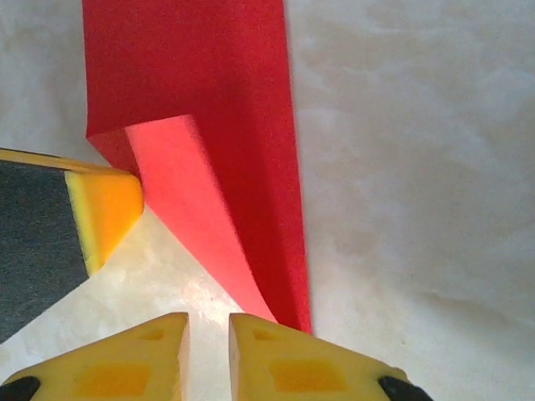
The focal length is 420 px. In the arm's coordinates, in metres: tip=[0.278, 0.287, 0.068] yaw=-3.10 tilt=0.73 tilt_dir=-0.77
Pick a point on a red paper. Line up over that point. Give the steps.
Red paper: at (189, 101)
Spot straight below the gripper: (296, 287)
Gap right in the picture ≈ -0.042 m
Gap up in the picture ≈ 0.068 m
Picture right, in the arm's axes = (cos(yaw), sin(yaw)) = (cos(-3.10), sin(-3.10)) = (-0.999, -0.042)
Picture up, in the arm's axes = (-sin(yaw), cos(yaw)) = (0.042, -0.999)
Move = gap right · picture right + gap up · picture up = -0.042 · (-0.999, -0.042) + 0.068 · (0.042, -0.999) = (0.045, -0.066) m
New position = tip + move = (0.278, 0.287) + (0.045, -0.066) = (0.323, 0.221) m
Distance to move = √(0.045² + (-0.066)²) = 0.080 m
Lined up to begin with (within 0.02 m)? 0.080 ≥ 0.02, so no
